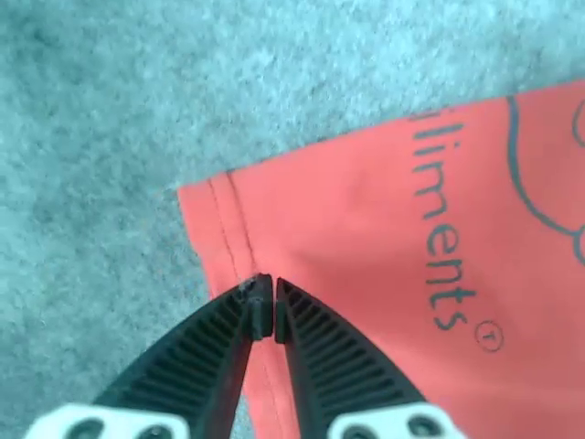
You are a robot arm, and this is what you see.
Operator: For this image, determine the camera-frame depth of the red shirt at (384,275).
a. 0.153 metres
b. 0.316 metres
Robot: a. 0.153 metres
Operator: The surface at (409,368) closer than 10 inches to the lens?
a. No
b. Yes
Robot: b. Yes
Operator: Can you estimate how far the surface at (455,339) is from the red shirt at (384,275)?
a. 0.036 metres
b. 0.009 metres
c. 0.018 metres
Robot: a. 0.036 metres
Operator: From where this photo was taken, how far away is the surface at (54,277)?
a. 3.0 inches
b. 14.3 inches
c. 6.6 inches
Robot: c. 6.6 inches
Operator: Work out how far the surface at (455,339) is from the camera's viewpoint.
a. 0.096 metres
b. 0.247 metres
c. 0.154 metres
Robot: c. 0.154 metres
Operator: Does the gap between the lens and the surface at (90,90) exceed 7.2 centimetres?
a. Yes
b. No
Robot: a. Yes
